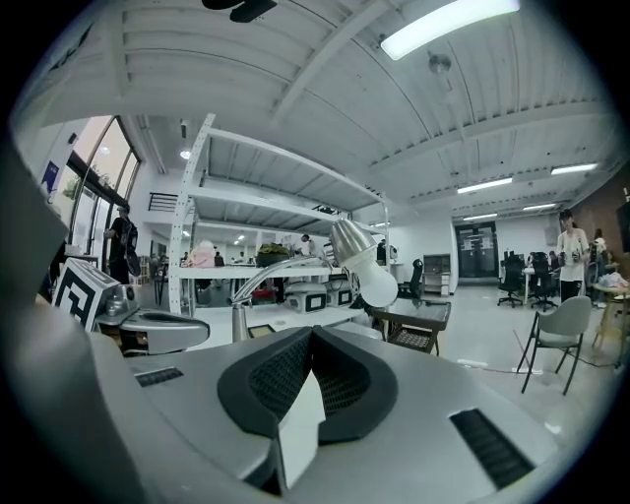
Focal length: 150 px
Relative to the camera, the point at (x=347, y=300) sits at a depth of one hundred forty-five centimetres.
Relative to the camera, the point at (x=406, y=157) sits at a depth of one hundred eighty-nine centimetres.
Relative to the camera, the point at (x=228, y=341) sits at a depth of forty-nine centimetres.
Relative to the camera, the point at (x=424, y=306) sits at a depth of one hundred sixteen centimetres.
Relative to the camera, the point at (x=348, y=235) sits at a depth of eighteen centimetres.
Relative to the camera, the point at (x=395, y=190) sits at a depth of three hundred fifteen centimetres.
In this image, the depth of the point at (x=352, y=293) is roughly one hundred fifty centimetres.
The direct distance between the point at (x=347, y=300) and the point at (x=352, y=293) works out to ten centimetres.
